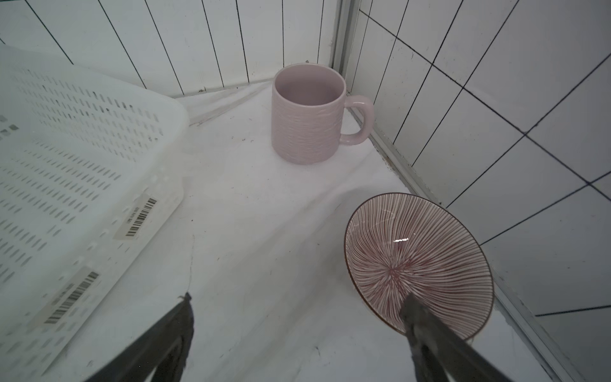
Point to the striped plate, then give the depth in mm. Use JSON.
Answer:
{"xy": [402, 240], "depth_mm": 217}

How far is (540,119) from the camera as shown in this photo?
7.45 inches

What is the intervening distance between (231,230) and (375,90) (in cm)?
33.0

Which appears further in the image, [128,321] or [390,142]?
[390,142]

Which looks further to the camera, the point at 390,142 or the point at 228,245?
the point at 390,142

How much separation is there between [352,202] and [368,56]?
26.4 cm

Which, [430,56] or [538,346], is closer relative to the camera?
[538,346]

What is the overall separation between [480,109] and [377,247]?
0.18 meters

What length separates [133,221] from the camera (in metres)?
0.19

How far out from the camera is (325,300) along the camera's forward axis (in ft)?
0.69

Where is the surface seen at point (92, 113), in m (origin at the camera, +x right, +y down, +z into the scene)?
(-0.248, -0.087, 0.258)

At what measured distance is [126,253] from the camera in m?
0.20

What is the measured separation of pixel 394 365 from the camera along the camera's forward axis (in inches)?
7.23

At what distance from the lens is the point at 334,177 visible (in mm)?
297

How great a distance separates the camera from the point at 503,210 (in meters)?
0.23

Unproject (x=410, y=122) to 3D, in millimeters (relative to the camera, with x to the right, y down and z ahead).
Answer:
(173, -98, 327)

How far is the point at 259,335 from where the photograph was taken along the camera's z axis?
0.19 metres

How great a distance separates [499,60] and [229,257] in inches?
12.92
